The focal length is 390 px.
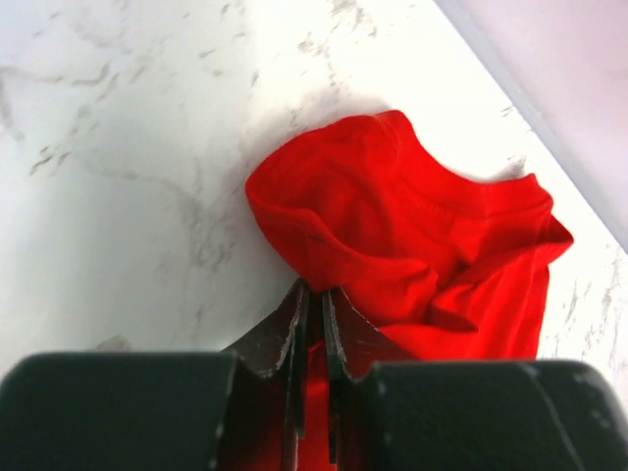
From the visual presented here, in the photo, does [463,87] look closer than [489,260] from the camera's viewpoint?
Yes

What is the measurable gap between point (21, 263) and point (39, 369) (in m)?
0.082

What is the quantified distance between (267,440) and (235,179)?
0.282 feet

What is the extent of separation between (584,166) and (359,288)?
22.7 centimetres

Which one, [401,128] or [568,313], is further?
[568,313]

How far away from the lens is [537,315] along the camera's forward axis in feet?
0.847

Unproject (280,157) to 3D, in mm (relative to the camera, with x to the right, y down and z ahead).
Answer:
(-14, -28, 135)

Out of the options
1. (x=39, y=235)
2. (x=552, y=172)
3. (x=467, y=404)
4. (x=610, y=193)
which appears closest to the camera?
(x=467, y=404)

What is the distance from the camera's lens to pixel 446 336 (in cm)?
19.6

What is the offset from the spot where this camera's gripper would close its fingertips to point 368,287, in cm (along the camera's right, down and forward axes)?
(2.3, 0.3, 1.7)

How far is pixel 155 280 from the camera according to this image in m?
0.118

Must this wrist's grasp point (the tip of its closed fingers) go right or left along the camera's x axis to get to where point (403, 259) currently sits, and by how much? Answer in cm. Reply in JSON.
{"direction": "right", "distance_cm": 4.0}

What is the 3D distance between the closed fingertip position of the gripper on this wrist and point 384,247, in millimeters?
37

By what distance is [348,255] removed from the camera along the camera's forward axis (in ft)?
0.491

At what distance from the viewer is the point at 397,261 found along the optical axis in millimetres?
170

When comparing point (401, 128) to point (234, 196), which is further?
point (401, 128)

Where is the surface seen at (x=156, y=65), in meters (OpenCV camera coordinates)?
(-0.046, -0.048, 0.107)

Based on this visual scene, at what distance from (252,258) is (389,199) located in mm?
67

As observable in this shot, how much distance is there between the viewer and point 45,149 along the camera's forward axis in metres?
0.096

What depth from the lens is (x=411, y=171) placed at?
17.8cm

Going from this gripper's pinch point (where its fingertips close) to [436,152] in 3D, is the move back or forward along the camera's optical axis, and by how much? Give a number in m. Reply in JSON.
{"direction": "forward", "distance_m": 0.039}

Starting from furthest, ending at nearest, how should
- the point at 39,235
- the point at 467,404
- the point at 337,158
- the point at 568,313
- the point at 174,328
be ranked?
1. the point at 568,313
2. the point at 337,158
3. the point at 174,328
4. the point at 39,235
5. the point at 467,404

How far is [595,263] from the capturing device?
36.2 centimetres

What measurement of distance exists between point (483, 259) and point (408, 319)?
0.068 metres

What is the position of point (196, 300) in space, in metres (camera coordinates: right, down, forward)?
(-0.041, 0.021, 0.128)

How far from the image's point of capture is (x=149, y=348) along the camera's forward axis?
12.1cm

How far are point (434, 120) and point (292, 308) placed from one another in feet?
0.403
